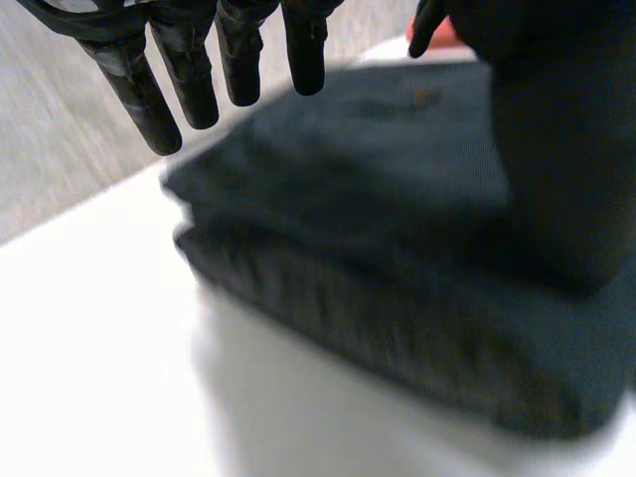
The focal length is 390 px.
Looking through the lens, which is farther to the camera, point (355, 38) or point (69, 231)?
point (355, 38)

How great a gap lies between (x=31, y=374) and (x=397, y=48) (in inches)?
27.49

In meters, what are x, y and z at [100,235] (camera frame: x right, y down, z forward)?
(-0.213, -0.007, 0.379)

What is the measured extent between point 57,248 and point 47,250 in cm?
1.8

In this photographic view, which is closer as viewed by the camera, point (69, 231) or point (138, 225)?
point (138, 225)

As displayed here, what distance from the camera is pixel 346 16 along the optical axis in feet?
2.439

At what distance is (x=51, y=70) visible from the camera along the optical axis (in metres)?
0.491

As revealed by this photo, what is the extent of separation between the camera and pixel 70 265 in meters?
0.333

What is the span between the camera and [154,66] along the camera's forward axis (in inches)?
22.10

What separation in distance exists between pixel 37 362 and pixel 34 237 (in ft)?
1.043

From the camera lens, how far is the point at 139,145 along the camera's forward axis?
1.884 ft

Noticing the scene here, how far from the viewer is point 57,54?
491mm

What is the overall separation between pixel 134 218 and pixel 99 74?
27.3 cm

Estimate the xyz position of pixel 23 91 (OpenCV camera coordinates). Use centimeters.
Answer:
(-36.7, -18.6, 48.0)

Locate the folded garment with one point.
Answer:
[398, 258]

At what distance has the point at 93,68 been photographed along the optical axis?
0.518m

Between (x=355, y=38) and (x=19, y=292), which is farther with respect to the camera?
(x=355, y=38)

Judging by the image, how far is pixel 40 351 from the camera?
23.5 centimetres
